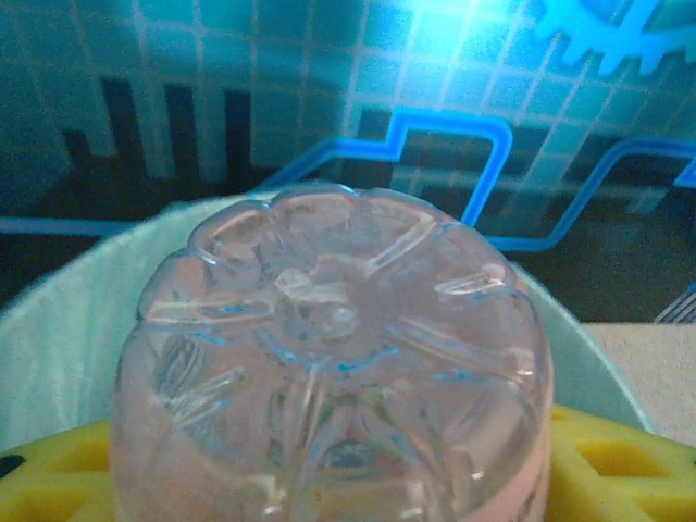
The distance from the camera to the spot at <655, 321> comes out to 25.4 inches.
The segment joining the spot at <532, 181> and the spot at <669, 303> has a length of 14.8 inches.
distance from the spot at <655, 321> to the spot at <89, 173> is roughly 30.2 inches
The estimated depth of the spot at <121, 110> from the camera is 12.6 inches.
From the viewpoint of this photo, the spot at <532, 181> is 16.5 inches away.
